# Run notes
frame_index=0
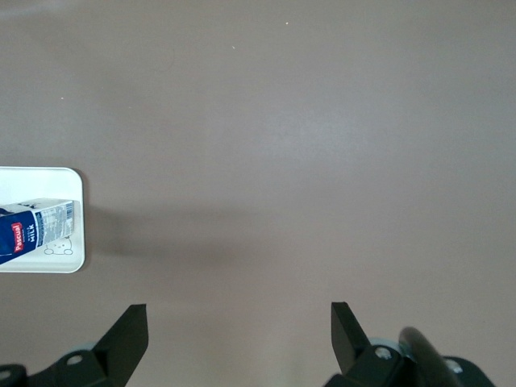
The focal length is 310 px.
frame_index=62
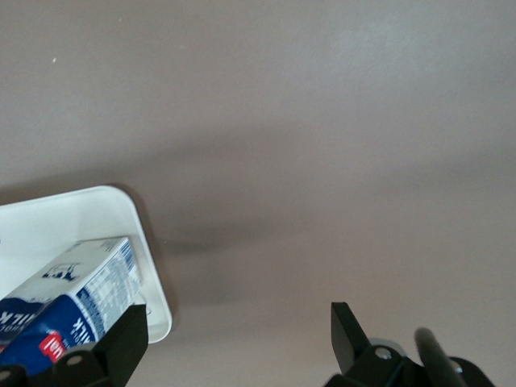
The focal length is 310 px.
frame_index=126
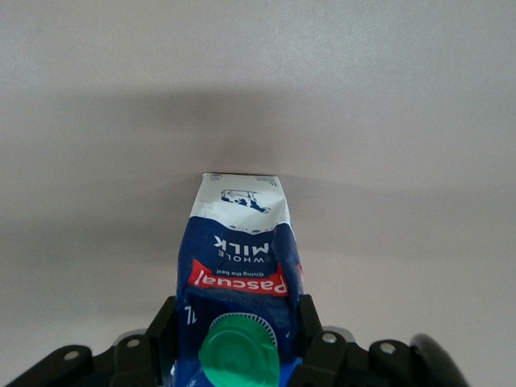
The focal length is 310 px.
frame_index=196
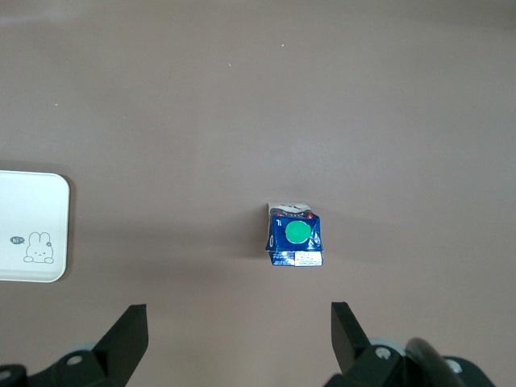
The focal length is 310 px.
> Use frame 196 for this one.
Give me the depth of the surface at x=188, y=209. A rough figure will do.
around 25 inches
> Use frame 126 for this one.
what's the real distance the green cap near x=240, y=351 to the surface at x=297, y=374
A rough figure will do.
around 2 inches
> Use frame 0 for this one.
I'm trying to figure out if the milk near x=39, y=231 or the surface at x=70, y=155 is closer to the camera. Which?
the milk near x=39, y=231
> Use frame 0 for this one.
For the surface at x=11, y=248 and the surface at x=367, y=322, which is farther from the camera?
the surface at x=367, y=322
